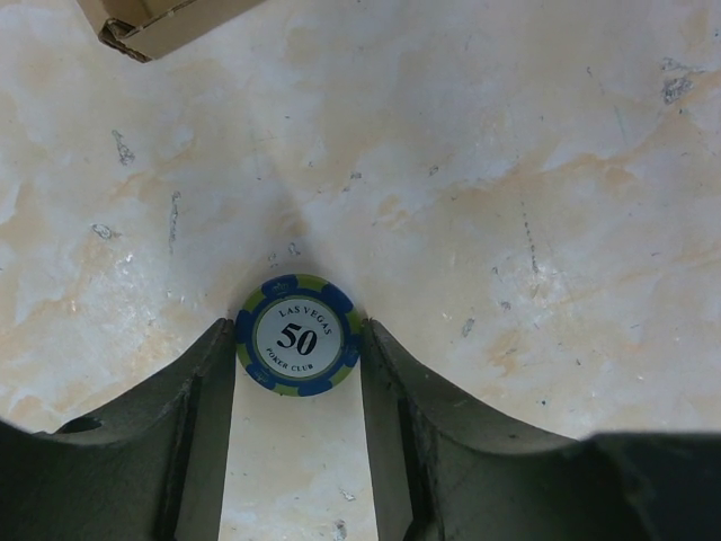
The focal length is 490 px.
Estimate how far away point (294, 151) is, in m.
0.14
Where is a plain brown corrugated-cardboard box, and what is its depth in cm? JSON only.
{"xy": [142, 27], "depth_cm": 10.5}
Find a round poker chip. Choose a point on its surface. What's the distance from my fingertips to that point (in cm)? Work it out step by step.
Where the fingertips would meet: at (298, 333), depth ≈ 14.9 cm
Round poker chip: at (299, 320), depth ≈ 14.9 cm
Ahead = object depth − fingertip depth = 14.9 − 14.9 = 0.0 cm
Right of the fingertips ≈ 0.0 cm
Down from the fingertips ≈ -0.4 cm
Straight-line distance = √(ahead² + right² + down²) = √(0.0² + 0.0² + (-0.4)²) = 0.4 cm
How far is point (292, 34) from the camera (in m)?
0.13
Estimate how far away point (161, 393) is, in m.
0.09
